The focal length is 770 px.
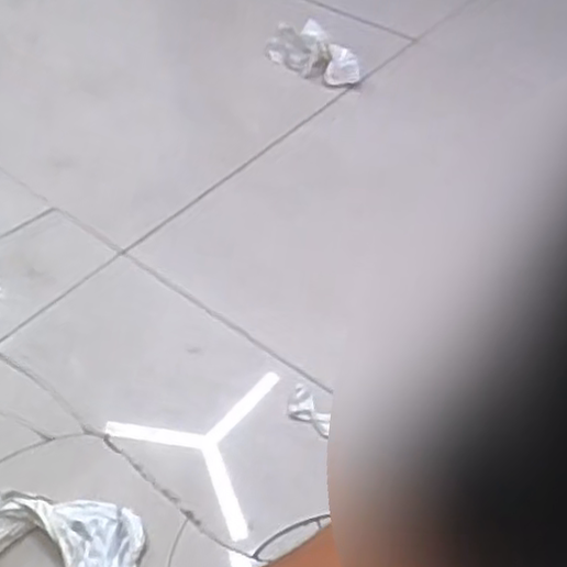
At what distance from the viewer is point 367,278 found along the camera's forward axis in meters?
0.974

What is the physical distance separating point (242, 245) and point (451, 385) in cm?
28.9

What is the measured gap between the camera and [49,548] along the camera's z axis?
0.636 m

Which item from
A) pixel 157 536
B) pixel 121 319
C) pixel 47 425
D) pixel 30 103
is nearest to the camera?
pixel 157 536

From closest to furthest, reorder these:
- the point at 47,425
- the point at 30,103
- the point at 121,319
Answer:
the point at 47,425
the point at 121,319
the point at 30,103

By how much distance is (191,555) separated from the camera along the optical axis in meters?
0.640

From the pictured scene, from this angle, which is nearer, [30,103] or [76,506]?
[76,506]

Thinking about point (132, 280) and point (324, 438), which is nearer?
point (324, 438)

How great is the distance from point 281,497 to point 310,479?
31mm

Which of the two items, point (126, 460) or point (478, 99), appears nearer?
point (126, 460)

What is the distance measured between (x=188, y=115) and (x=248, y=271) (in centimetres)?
40.2

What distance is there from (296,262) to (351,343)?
0.120 metres

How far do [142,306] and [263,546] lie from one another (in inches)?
11.75

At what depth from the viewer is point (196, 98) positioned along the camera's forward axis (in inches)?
45.12

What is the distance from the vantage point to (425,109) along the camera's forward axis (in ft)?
3.842

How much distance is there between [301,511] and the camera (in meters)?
0.686

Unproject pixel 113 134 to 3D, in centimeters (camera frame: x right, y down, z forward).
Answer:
(-27.0, -23.6, 122.7)

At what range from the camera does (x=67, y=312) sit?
820 mm

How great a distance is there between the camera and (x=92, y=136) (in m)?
1.239

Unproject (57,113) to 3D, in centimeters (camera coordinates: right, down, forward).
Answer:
(-35.4, -26.6, 121.0)

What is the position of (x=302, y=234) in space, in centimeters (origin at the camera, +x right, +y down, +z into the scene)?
(2.4, -6.1, 96.5)

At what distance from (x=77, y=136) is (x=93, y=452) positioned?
67.9 centimetres

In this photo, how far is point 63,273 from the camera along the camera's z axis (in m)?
0.884
